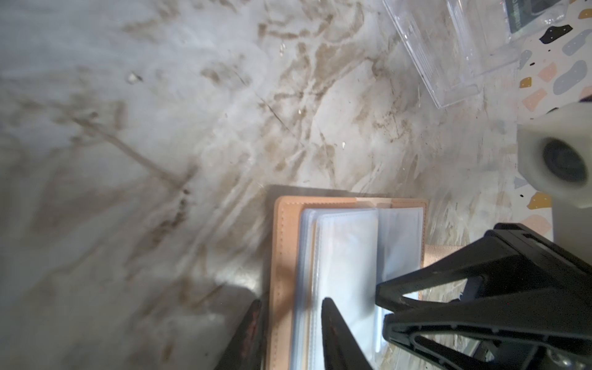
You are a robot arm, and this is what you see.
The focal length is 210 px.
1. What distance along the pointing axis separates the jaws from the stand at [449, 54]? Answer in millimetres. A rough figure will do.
191
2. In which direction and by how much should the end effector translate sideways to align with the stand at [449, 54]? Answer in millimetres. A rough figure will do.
right 163
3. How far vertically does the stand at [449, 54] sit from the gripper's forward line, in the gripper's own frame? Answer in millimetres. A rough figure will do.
up 111
